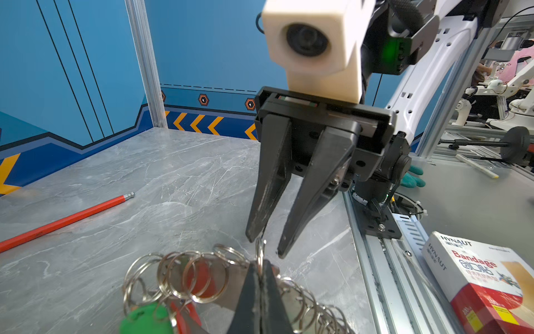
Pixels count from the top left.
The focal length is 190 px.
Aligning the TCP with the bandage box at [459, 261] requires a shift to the right.
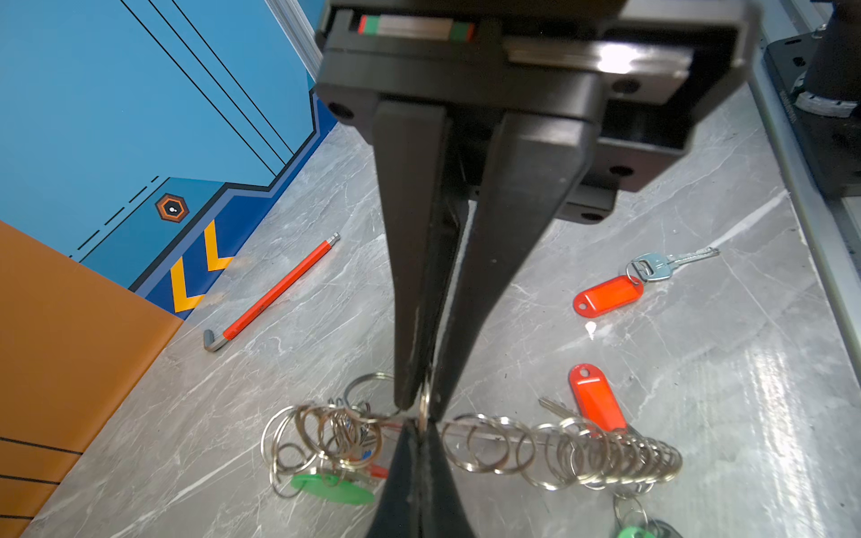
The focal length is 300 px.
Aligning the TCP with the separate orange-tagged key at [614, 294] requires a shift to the right.
